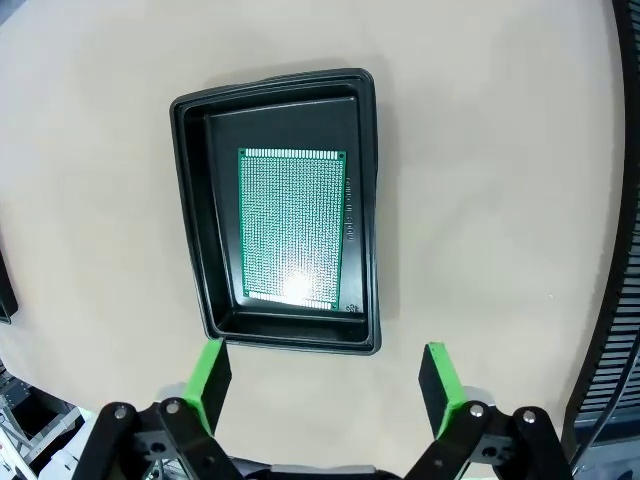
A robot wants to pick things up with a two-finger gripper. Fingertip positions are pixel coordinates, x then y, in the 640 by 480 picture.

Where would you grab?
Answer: [[348, 216], [393, 216]]

